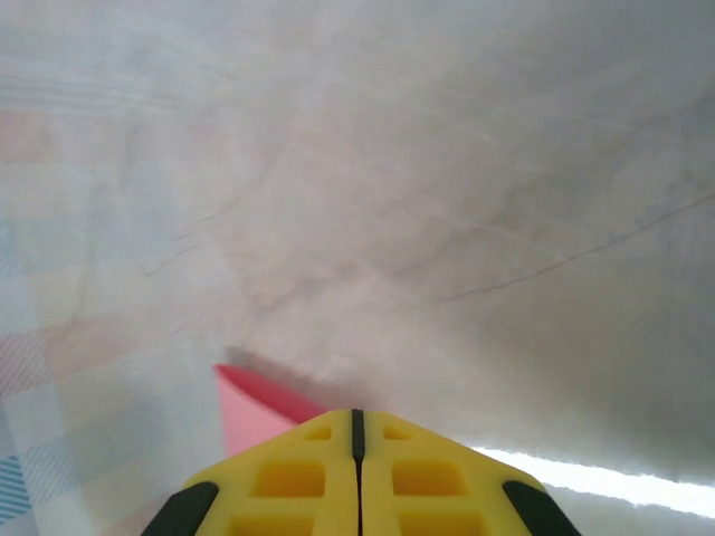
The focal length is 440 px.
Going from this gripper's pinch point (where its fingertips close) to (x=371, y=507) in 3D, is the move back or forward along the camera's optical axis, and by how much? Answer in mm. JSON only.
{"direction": "back", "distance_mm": 35}

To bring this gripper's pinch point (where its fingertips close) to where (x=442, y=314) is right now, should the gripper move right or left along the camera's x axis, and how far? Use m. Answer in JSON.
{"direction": "right", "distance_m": 0.021}

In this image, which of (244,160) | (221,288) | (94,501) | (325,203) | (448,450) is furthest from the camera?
(94,501)

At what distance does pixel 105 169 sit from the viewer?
0.750ft

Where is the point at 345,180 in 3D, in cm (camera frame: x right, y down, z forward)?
(-0.2, -2.5, 12.3)

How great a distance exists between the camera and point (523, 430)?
10.3 centimetres

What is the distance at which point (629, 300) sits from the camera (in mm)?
83

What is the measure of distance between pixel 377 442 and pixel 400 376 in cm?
5.0

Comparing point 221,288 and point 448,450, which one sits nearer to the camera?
point 448,450

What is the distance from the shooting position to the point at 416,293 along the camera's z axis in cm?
11.5

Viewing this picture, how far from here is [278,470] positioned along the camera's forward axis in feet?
0.232

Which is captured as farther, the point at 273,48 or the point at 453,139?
the point at 273,48

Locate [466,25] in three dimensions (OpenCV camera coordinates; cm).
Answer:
(2.4, -5.2, 9.3)

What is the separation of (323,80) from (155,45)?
0.095m

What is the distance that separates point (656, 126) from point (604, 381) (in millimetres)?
50

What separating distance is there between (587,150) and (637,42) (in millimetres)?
19

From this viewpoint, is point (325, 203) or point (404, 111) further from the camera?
point (325, 203)

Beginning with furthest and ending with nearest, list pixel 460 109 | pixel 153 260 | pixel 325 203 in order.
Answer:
pixel 153 260 > pixel 325 203 > pixel 460 109

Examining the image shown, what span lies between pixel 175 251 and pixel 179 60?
0.079m

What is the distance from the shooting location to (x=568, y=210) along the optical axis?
87mm

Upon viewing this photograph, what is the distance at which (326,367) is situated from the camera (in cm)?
14.4

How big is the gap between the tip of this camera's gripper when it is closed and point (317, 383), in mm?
58

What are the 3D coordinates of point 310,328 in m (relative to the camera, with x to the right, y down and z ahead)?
(-0.014, 0.020, 0.146)

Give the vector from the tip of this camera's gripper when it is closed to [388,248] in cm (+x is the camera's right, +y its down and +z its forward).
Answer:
(0.8, -4.1, 2.6)

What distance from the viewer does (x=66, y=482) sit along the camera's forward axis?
440 mm

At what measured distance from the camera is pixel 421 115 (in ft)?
0.342

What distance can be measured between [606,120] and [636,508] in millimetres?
78
